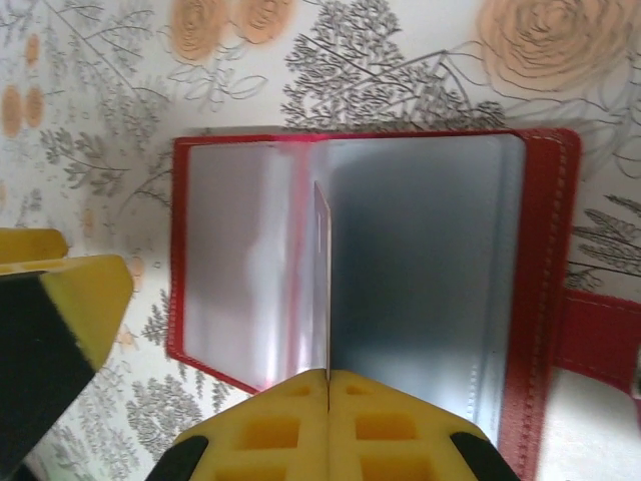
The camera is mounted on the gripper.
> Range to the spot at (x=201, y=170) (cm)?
Roughly 17.7 centimetres
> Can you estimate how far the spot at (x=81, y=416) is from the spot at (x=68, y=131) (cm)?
Roughly 18.8 centimetres
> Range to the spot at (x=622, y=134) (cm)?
Roughly 9.5 centimetres
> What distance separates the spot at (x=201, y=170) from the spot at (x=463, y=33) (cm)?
Roughly 11.9 centimetres
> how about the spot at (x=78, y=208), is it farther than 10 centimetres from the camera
Yes
